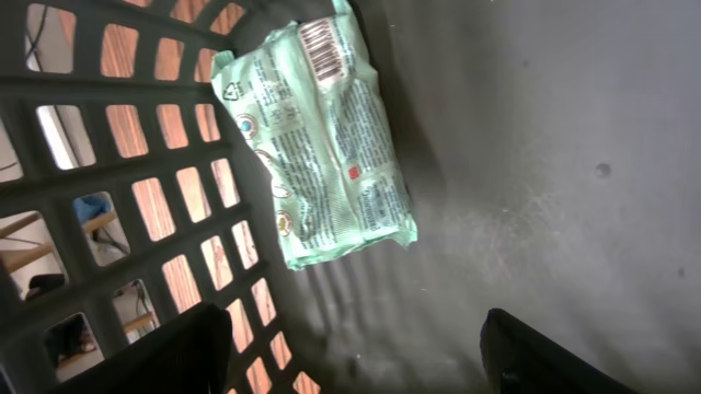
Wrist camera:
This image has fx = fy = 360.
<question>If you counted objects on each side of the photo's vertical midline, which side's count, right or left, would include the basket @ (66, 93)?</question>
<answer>Left.</answer>
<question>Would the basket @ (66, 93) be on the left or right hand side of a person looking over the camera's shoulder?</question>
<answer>Left.</answer>
